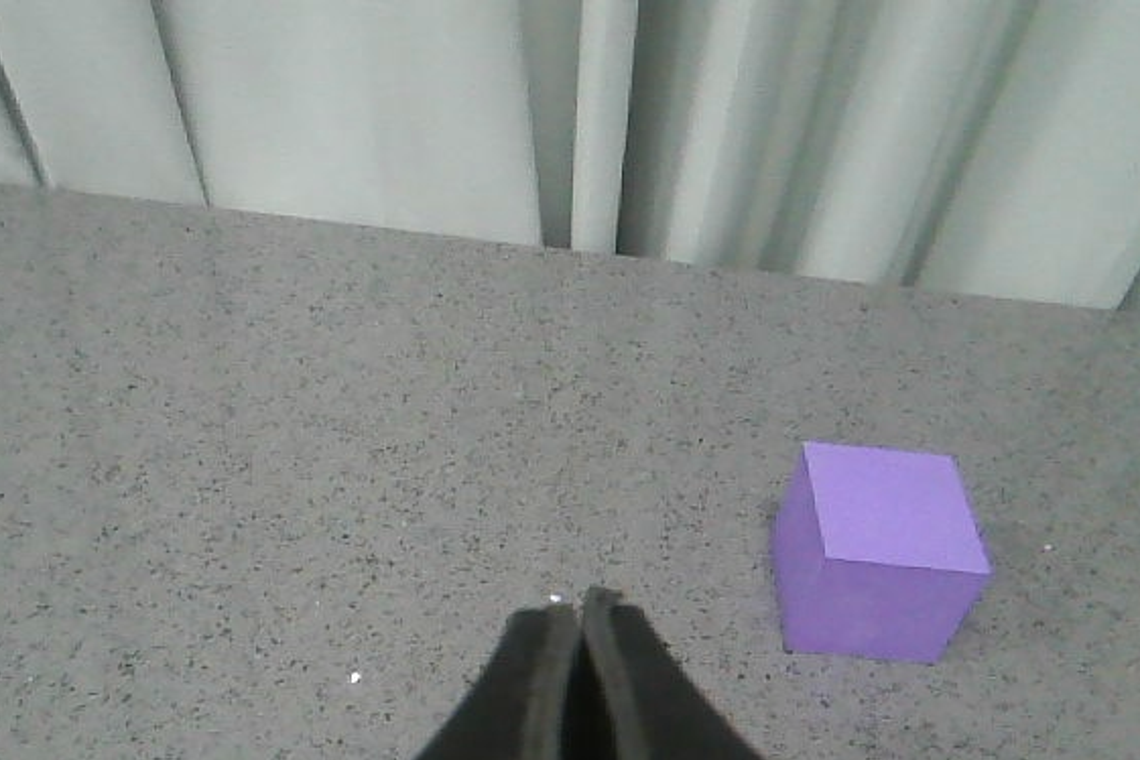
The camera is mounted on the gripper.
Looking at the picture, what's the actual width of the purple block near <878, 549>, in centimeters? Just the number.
8.9
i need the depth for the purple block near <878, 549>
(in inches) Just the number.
14.4
